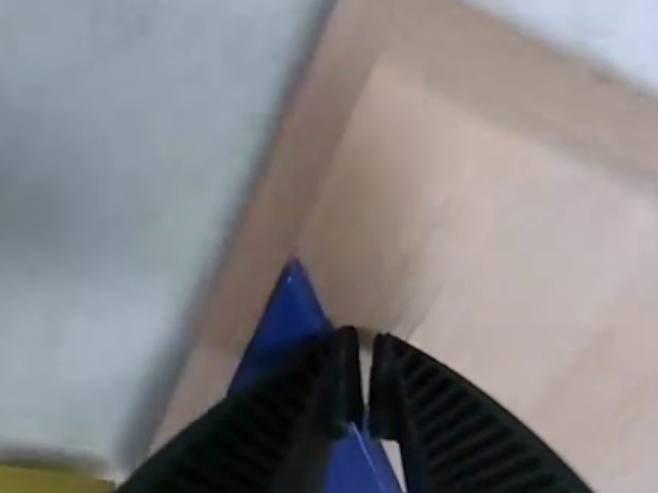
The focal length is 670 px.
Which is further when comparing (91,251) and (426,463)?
(91,251)

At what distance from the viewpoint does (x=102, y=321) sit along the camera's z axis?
0.445ft

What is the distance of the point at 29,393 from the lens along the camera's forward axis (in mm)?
144

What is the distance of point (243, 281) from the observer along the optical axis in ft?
0.418

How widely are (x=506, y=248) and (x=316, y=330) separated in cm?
4.0

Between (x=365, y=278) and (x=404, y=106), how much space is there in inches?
1.31

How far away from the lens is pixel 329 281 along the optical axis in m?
0.128

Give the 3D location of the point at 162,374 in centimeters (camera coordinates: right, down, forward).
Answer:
(-3.3, 2.6, 13.9)

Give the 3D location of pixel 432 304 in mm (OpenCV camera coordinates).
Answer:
(20, 11, 128)

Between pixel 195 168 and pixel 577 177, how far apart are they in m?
0.067

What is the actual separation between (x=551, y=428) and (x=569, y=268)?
3.6 centimetres

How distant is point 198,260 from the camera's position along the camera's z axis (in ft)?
0.420

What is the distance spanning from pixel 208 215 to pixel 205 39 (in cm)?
3.1

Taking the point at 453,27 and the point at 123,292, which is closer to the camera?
the point at 453,27

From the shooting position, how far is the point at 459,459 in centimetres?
9.3

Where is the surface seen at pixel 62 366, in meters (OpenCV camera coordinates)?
(-0.053, 0.024, 0.141)

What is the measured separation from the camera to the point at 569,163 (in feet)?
0.374

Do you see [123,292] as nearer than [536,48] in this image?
No

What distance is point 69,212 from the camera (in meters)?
0.127

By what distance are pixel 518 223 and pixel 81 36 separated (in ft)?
0.263

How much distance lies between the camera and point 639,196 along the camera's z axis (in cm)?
11.4
